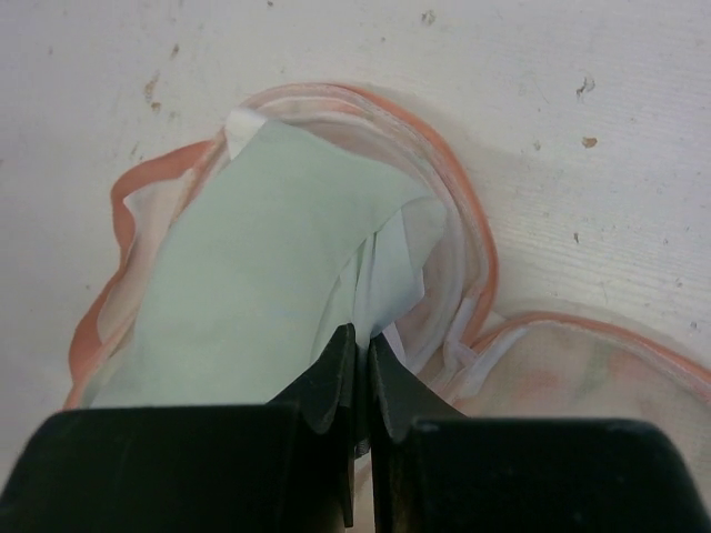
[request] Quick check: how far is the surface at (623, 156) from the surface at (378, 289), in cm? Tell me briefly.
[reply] The straight-line distance between the surface at (623, 156) and the surface at (378, 289) is 15.0 cm.
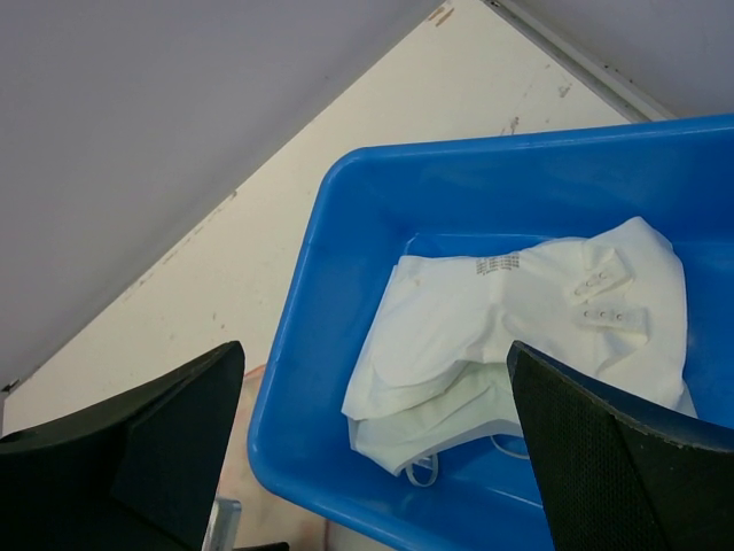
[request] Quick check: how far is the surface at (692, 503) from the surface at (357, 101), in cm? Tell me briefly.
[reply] The straight-line distance between the surface at (692, 503) and the surface at (357, 101) is 64.8 cm.
